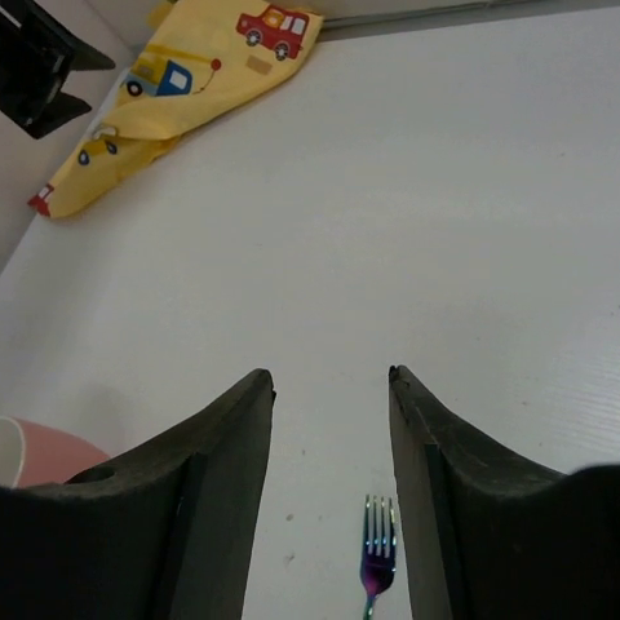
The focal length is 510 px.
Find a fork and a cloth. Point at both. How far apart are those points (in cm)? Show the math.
Fork: at (377, 568), depth ≈ 32.3 cm
Cloth: at (213, 54), depth ≈ 60.4 cm
Offset across the image ≈ 50.4 cm
Depth offset = 60.4 − 32.3 = 28.1 cm
Total distance = √(offset across the image² + depth offset²) = √(50.4² + 28.1²) = 57.7 cm
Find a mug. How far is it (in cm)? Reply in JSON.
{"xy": [10, 451], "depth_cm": 39.6}
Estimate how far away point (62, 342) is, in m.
0.55
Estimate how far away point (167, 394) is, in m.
0.46
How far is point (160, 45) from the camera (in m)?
0.61
